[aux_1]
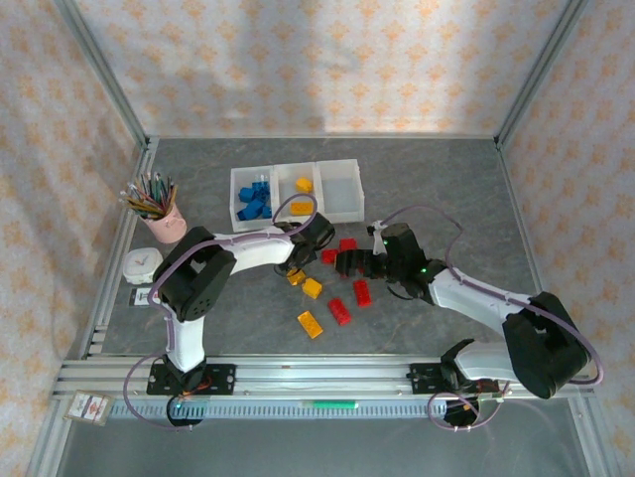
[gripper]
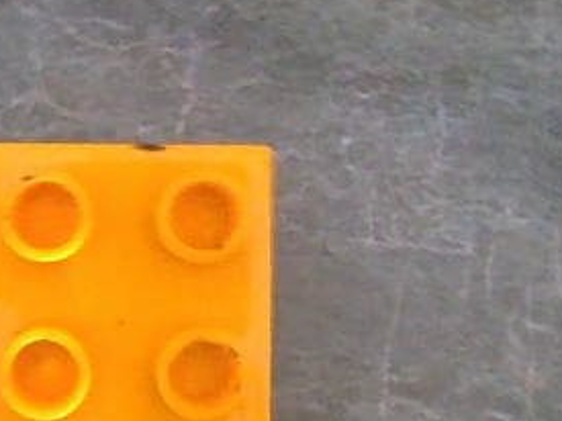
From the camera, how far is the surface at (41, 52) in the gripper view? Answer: About 9.2 centimeters.
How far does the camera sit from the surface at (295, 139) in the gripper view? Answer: It's roughly 9.8 centimeters from the lens.
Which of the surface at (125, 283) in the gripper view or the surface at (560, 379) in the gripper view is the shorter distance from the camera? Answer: The surface at (125, 283) in the gripper view, by the look of it.
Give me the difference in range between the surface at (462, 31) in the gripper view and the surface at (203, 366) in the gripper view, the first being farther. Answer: Estimated 2.0 centimeters.
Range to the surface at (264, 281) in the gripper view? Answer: I'd estimate 8.4 centimeters.
